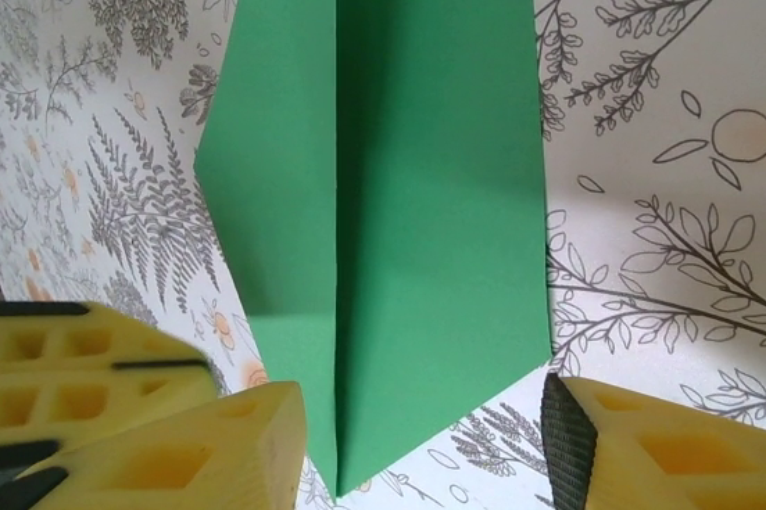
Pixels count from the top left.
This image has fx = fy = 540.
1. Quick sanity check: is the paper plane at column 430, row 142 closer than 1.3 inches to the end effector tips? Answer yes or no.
no
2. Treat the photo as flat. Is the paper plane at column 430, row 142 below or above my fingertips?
above
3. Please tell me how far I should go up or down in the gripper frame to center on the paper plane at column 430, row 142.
up by 1.2 inches
